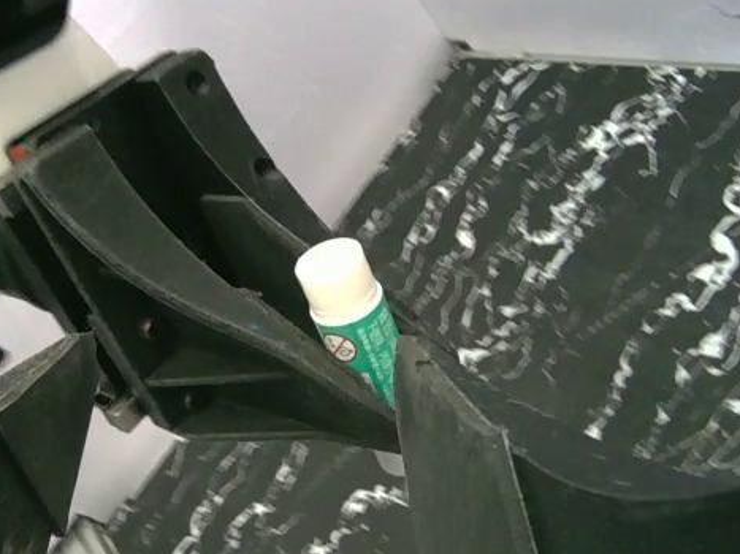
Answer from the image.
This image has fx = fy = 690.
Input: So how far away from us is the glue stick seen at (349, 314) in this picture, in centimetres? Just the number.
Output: 17.2
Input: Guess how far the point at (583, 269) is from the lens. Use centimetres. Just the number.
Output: 60.7
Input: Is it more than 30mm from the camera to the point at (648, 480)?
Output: yes
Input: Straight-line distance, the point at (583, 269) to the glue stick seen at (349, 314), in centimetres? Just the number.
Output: 47.2
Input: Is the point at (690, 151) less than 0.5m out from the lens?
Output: no
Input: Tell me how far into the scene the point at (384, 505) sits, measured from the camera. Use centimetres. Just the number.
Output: 57.6
